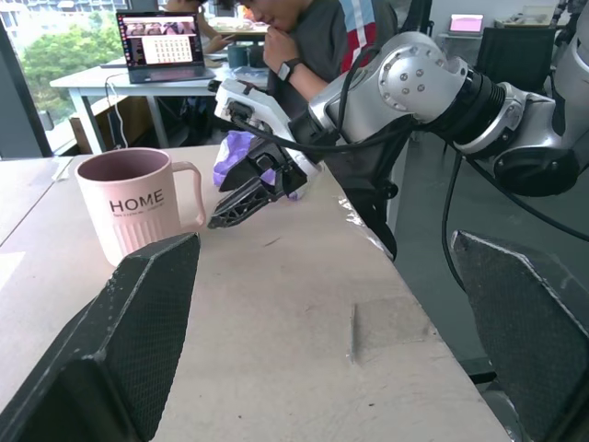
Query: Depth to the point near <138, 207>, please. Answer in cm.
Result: 31.8 centimeters.
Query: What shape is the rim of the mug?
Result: Round.
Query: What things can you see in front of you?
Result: A mug, another robot arm, a purple item, tables, a laptop and people.
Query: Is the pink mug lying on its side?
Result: No, it's upright.
